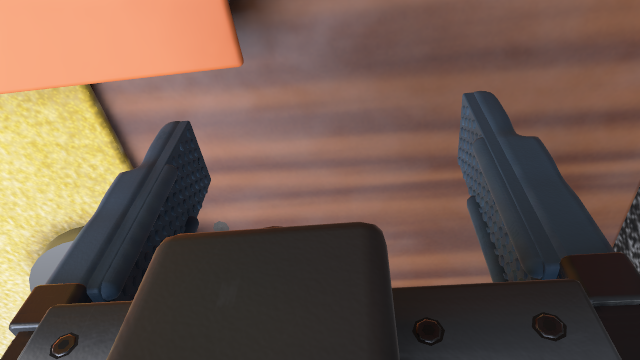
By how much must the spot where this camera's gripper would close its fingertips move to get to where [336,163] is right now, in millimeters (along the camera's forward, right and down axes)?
(138, 9, 3)

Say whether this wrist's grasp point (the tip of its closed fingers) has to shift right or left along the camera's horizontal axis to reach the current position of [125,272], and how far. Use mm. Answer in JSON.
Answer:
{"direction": "left", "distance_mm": 49}

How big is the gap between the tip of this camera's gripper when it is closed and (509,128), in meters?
0.06

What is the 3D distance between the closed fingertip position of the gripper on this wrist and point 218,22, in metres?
0.09

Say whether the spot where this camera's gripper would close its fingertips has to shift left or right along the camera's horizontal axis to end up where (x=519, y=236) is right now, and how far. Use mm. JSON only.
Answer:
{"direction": "right", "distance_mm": 41}

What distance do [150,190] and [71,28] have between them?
0.421 ft

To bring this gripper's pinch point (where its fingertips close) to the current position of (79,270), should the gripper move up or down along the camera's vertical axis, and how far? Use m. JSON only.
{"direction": "down", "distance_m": 0.036}

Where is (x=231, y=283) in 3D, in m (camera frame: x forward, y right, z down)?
(0.051, -0.010, 0.012)

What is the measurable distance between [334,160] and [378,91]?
59 millimetres

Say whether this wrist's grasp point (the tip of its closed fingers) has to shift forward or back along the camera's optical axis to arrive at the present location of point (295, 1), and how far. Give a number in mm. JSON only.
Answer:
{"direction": "forward", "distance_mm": 69}

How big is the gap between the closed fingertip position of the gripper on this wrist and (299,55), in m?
0.11

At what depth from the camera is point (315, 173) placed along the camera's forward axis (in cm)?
30.2

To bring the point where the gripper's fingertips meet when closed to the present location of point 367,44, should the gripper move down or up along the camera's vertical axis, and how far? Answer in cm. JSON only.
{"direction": "up", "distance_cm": 6.1}

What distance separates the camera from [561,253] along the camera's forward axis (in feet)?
0.28

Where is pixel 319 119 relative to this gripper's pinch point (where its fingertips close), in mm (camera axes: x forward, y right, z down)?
(116, -3, -24)

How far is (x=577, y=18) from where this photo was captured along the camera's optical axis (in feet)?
0.74

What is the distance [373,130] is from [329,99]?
3.6cm

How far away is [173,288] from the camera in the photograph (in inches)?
2.02

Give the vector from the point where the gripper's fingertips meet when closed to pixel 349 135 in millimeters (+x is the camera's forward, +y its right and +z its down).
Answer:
(122, 17, -14)

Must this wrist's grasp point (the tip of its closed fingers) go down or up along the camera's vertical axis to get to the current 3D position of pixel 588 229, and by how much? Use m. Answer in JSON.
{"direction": "down", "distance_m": 0.025}
